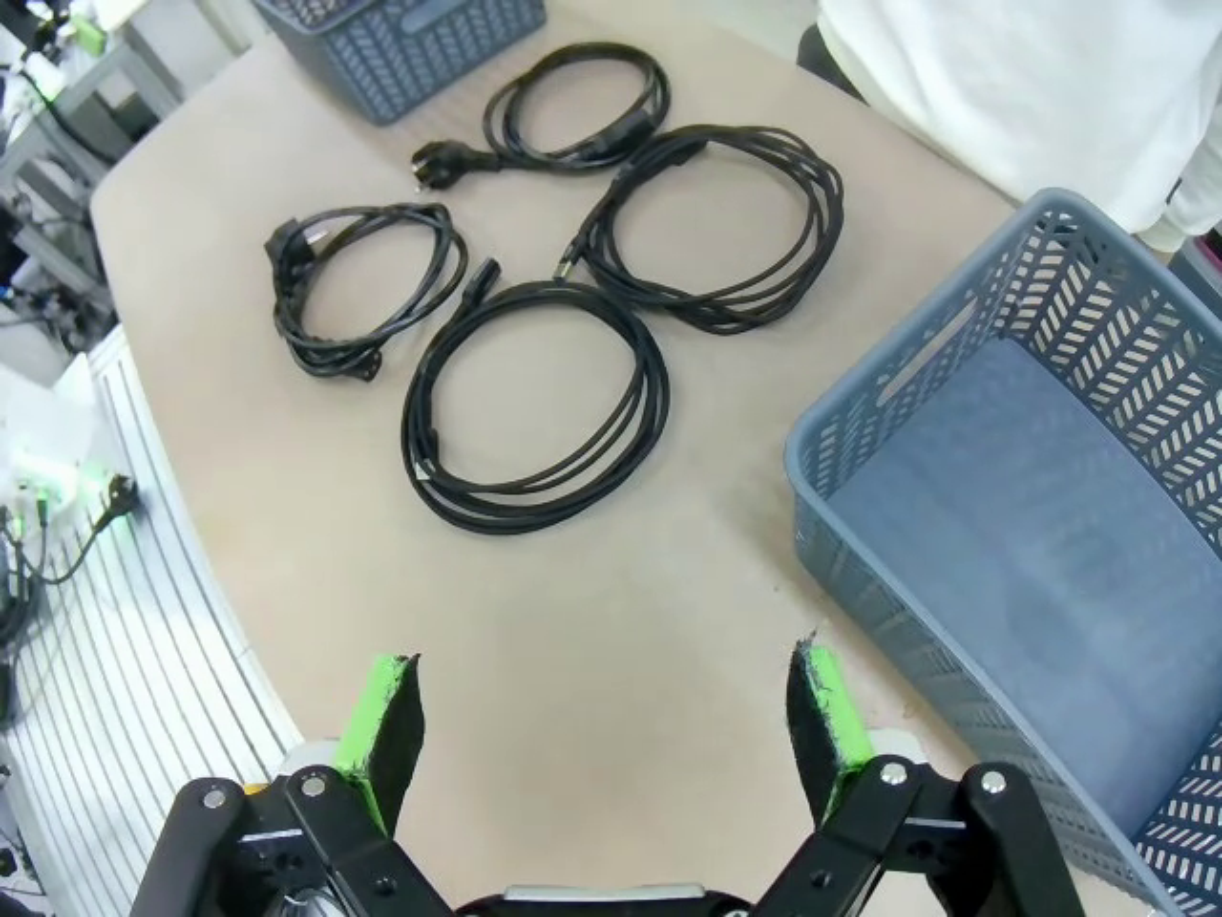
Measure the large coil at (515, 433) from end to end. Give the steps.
Actual size ≈ 17.2 cm
Edges: (455, 525), (607, 296)
Size in the image = sqrt((607 - 455)^2 + (525 - 296)^2) = 275 px
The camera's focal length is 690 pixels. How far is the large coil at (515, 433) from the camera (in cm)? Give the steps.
Distance = focal length * actual size / size in the image = 690 * 17.2 / 275 = 43.2 cm
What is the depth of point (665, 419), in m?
0.397
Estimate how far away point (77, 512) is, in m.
0.650
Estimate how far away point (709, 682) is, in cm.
35.2
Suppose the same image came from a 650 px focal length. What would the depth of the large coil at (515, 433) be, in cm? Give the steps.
Distance = focal length * actual size / size in the image = 650 * 17.2 / 275 = 40.7 cm
